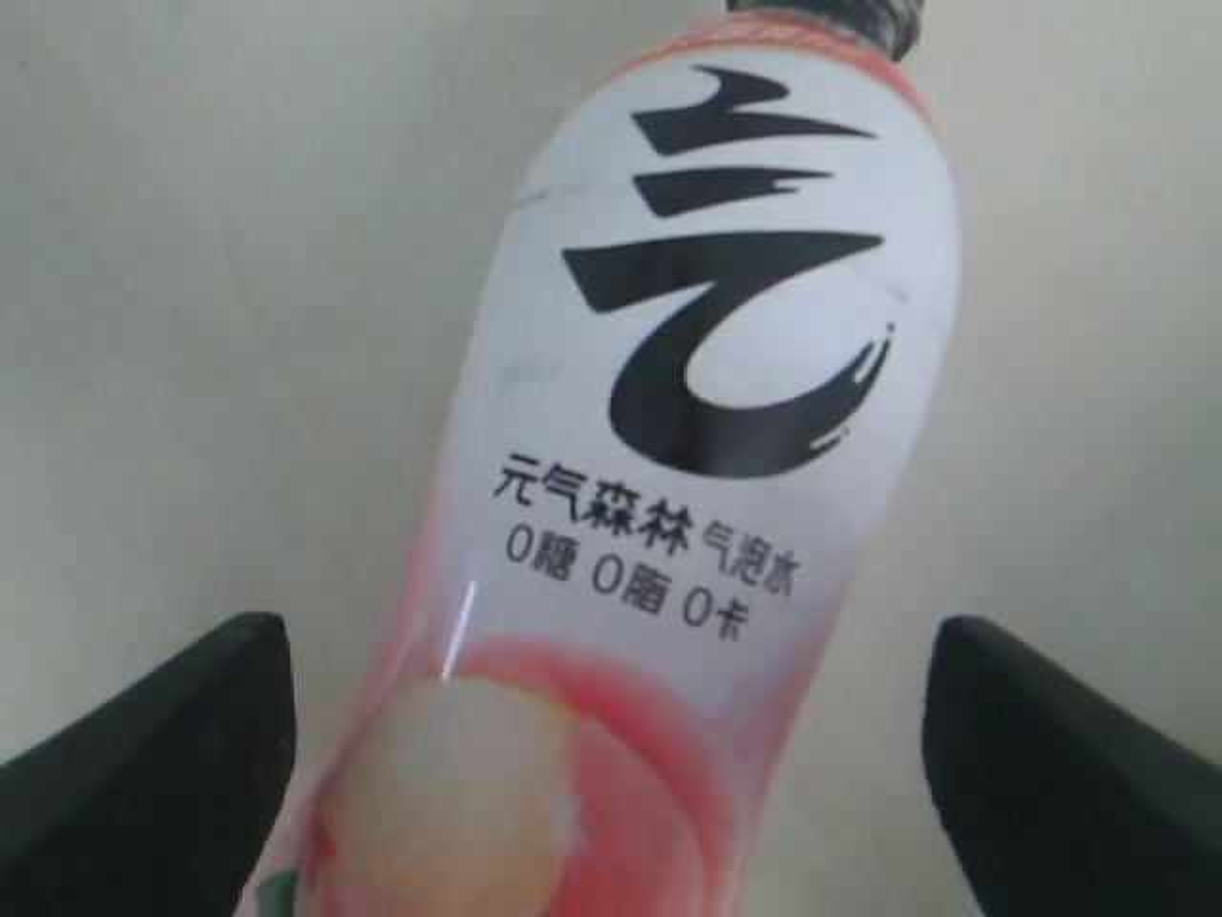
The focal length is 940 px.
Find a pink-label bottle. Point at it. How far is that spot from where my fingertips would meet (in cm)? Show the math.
Where the fingertips would meet: at (620, 684), depth ≈ 12.0 cm
Pink-label bottle: at (707, 480), depth ≈ 11.0 cm
Ahead = object depth - fingertip depth = 11.0 - 12.0 = -1.0 cm
Right of the fingertips ≈ 1.0 cm
Down from the fingertips ≈ -2.7 cm
Straight-line distance = √(ahead² + right² + down²) = √((-1.0)² + 1.0² + (-2.7)²) = 3.0 cm
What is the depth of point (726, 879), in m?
0.110
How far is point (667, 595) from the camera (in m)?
0.107
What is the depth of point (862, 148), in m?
0.119
